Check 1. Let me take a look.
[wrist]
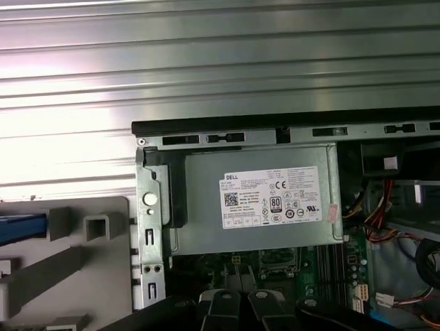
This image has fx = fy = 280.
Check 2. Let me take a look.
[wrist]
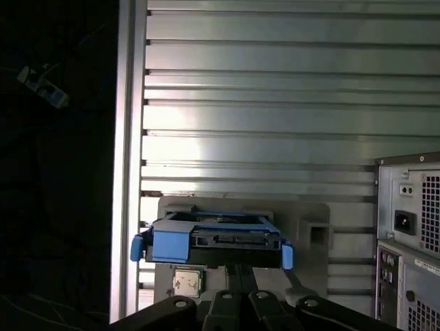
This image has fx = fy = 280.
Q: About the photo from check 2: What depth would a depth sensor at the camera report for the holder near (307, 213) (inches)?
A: 13.9 inches
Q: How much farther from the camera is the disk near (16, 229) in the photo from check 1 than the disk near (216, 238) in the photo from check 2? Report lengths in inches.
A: 2.8 inches
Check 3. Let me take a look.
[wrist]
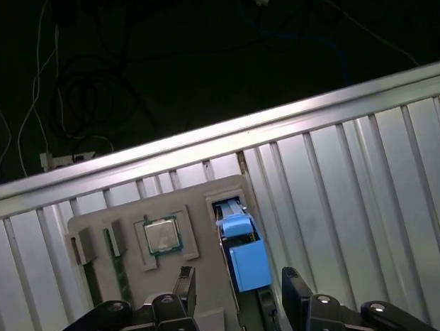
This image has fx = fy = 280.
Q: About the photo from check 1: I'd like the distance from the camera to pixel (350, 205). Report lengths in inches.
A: 14.2 inches
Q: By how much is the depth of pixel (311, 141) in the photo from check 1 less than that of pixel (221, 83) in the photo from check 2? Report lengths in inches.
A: 6.1 inches
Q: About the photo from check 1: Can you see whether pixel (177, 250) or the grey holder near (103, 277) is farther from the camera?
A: the grey holder near (103, 277)
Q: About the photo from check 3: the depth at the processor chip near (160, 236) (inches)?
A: 11.8 inches
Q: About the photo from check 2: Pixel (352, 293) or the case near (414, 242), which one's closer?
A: the case near (414, 242)
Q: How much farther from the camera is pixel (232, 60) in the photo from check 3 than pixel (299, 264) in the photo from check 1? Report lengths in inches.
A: 31.6 inches
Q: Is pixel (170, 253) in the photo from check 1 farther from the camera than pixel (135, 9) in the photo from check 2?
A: no
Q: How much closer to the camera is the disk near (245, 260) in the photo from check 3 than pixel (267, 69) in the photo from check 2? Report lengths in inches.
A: 8.0 inches
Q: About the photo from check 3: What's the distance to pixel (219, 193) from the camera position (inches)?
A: 11.7 inches
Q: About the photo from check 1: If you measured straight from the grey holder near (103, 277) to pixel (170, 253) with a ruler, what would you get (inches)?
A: 7.9 inches
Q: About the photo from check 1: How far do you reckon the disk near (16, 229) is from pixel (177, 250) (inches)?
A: 7.2 inches
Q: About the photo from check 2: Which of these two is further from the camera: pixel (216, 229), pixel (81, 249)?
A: pixel (81, 249)
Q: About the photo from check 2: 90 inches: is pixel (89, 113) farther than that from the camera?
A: no
